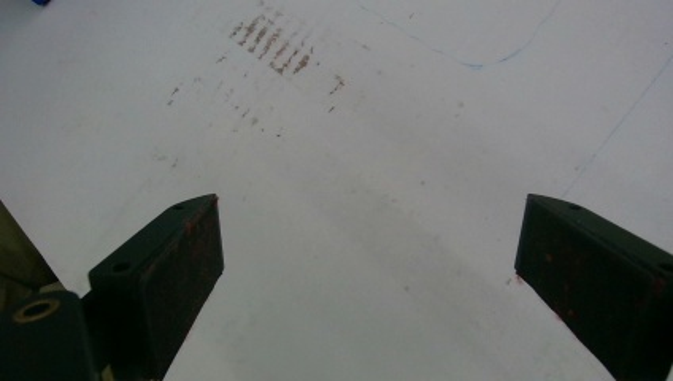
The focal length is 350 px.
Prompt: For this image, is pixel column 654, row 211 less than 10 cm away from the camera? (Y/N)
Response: N

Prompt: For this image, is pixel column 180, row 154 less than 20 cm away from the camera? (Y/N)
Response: N

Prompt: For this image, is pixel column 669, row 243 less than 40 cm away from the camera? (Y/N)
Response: Y

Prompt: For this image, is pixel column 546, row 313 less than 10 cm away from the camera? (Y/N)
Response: N

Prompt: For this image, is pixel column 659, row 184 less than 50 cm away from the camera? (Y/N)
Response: Y

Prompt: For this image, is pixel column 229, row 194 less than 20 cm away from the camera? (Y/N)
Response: N

